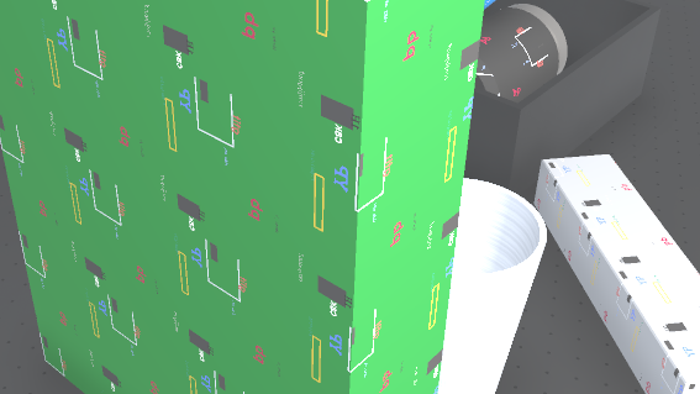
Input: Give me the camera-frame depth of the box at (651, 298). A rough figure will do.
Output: 52 cm from the camera.
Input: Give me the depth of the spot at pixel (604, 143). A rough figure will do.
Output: 71 cm from the camera.
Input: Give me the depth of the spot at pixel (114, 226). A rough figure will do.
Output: 40 cm from the camera.
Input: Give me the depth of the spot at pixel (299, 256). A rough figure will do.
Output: 32 cm from the camera.
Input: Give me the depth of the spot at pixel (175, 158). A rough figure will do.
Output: 34 cm from the camera.
